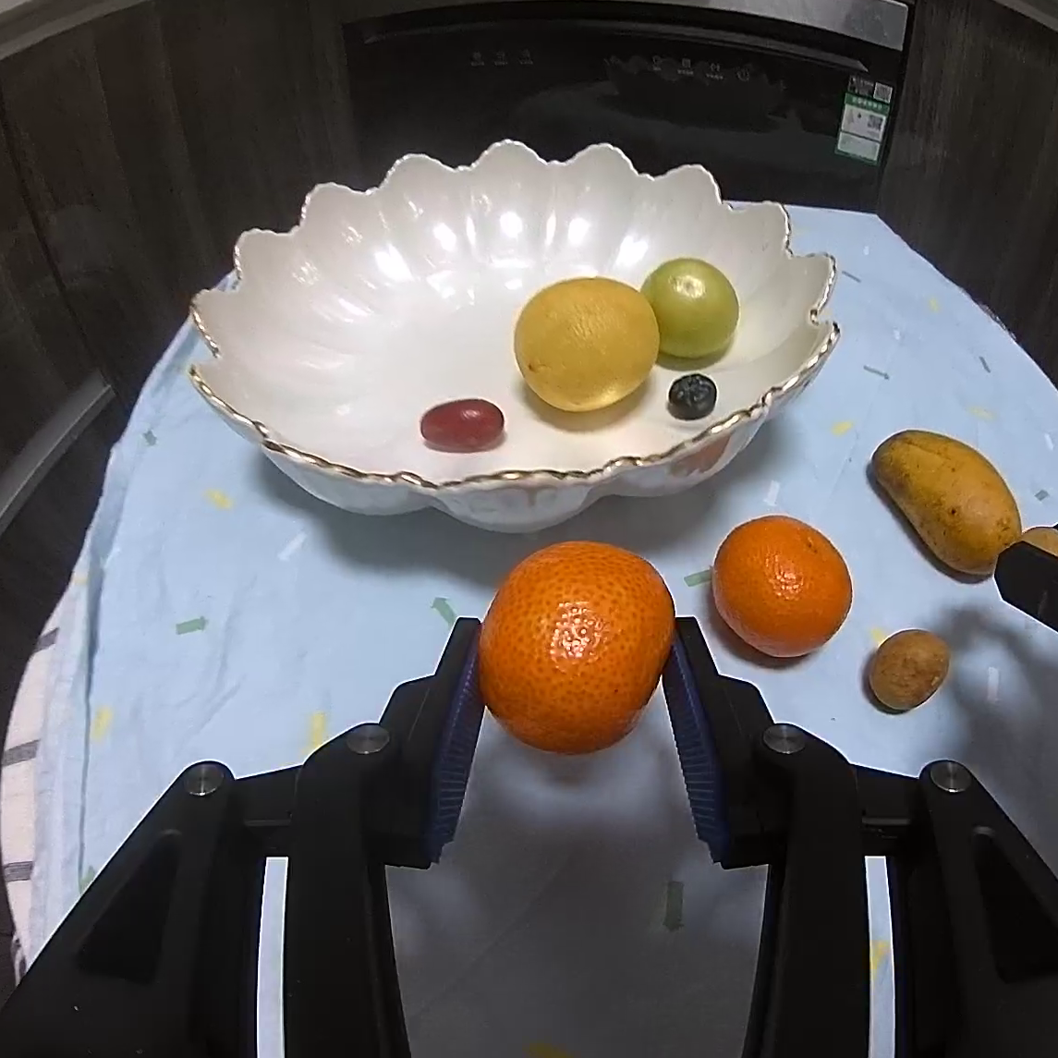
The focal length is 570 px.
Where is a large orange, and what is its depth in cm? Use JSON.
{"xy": [578, 626], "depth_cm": 9.8}
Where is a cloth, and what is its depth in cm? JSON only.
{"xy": [235, 621], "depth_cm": 17.6}
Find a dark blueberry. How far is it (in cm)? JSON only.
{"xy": [691, 396], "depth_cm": 23.0}
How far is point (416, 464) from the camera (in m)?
0.21
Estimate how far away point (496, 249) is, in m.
0.32
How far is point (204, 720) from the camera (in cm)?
15.0
